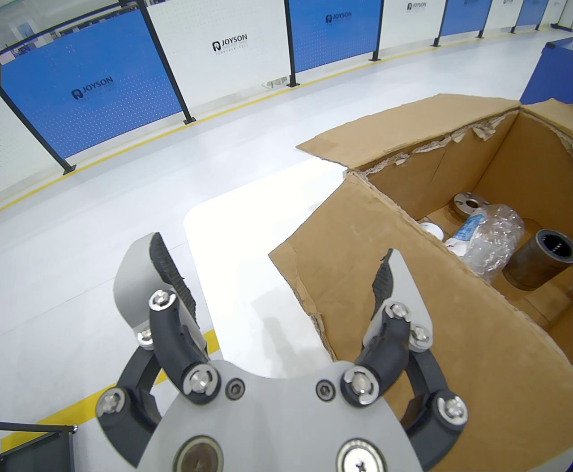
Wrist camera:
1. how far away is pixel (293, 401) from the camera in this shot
5.4 cm.
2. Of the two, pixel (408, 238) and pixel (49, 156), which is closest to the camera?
That would be pixel (408, 238).
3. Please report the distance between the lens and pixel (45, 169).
Approximately 210.9 cm.
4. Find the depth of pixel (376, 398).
I'd say 5.5 cm.
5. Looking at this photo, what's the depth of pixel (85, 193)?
184.3 cm from the camera.
